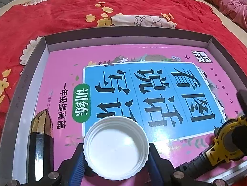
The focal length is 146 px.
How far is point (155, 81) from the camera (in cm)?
17.3
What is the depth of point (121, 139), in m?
0.117
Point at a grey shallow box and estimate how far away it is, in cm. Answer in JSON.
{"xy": [23, 95], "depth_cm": 14.0}
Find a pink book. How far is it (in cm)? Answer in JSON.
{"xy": [61, 66], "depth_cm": 18.7}
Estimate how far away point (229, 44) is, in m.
0.263
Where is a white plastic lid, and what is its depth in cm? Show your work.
Pixel: (116, 150)
Edge pixels: (83, 148), (149, 148)
Apparent span = 149 - 83 = 66 px
Actual span ≈ 5.0 cm
Distance = focal length · actual span / apparent span = 146 · 5.0 / 66 = 11.1 cm
